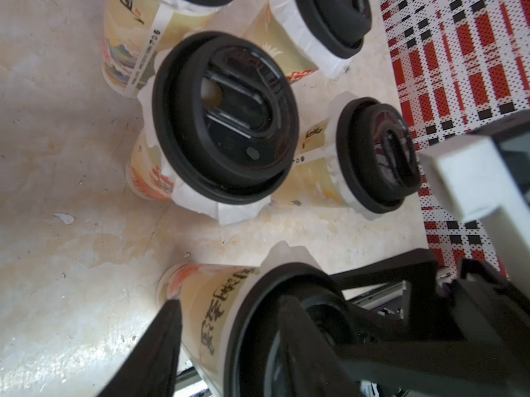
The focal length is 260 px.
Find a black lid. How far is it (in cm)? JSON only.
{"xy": [224, 104], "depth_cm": 12.7}
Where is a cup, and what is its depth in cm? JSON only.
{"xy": [313, 23], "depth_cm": 19.0}
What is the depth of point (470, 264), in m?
0.160
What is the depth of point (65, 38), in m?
0.264
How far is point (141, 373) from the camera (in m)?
0.061
